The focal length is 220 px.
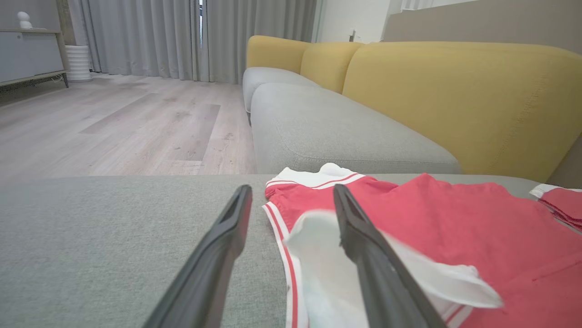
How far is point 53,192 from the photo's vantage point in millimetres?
248

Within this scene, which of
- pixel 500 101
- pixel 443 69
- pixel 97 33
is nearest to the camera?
pixel 500 101

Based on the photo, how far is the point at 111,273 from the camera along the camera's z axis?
16.3 centimetres

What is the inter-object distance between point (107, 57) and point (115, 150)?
269.3 cm

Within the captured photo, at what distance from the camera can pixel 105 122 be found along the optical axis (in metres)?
1.389

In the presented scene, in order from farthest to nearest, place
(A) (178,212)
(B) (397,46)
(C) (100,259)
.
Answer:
(B) (397,46) > (A) (178,212) > (C) (100,259)

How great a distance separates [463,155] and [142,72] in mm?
3702

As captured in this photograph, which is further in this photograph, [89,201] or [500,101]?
[500,101]

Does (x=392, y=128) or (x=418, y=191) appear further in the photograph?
(x=392, y=128)

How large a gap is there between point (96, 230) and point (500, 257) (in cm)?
39.1

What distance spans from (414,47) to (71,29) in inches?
124.96

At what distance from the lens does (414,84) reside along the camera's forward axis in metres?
0.890

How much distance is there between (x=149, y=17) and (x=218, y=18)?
861 millimetres

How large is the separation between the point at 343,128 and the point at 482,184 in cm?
35.3

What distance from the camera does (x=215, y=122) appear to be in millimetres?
1659

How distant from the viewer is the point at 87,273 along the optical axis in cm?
16.1

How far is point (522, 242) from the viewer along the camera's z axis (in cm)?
23.2

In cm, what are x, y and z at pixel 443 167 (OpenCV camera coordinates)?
(41.8, -1.6, 60.0)

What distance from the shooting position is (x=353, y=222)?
3.22 inches

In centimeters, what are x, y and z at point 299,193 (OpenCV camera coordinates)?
(1.1, 2.4, 26.6)

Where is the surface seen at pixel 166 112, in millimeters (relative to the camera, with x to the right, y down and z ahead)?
(-975, -476, 1718)

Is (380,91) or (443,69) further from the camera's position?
(380,91)

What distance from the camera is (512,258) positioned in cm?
21.0
